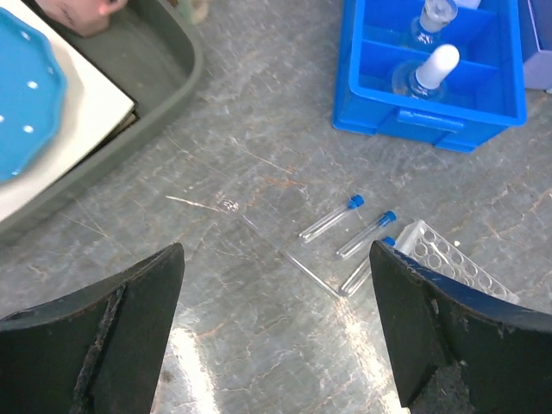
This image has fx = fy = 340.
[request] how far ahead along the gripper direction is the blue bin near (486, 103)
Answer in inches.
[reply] The blue bin is 11.0 in ahead.
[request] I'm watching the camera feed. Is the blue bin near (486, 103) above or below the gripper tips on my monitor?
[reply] The blue bin near (486, 103) appears above the gripper tips in the camera image.
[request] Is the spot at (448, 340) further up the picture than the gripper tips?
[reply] No.
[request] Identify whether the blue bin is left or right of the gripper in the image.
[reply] Right!
